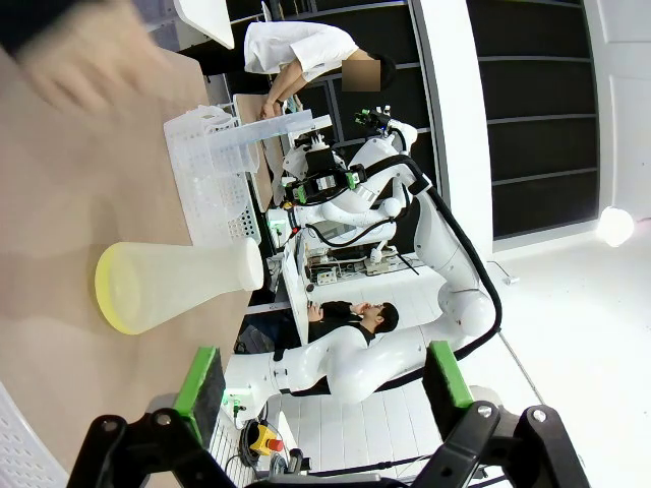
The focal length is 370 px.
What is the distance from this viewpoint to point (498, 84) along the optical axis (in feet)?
12.365

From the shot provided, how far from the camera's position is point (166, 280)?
340 mm

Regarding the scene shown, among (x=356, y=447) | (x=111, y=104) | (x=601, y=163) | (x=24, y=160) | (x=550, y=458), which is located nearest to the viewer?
(x=550, y=458)

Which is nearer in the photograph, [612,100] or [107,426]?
[107,426]

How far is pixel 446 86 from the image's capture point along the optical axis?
371.1cm

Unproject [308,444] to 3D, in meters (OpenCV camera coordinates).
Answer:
(-0.121, 1.655, 2.839)

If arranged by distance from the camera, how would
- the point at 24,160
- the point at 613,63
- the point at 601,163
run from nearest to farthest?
the point at 24,160
the point at 613,63
the point at 601,163

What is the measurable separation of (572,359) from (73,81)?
3914mm

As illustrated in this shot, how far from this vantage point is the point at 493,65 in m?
3.663

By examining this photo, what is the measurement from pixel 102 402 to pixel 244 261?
0.203 metres

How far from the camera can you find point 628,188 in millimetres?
3852

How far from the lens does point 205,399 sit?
0.113m

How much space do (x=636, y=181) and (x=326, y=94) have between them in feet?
14.266

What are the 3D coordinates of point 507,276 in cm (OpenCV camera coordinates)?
(234.7, 32.7, 429.4)

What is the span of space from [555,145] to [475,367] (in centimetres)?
317.5

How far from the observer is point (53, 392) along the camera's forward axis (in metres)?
0.231

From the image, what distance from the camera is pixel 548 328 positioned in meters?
3.319

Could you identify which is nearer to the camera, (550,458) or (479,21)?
(550,458)

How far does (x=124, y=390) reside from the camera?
0.335m

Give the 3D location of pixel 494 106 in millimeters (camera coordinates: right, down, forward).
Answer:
(2082, -1747, 3896)

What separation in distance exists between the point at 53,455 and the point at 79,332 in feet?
0.399

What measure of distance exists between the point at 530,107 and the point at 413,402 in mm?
3746

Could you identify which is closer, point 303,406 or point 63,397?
point 63,397
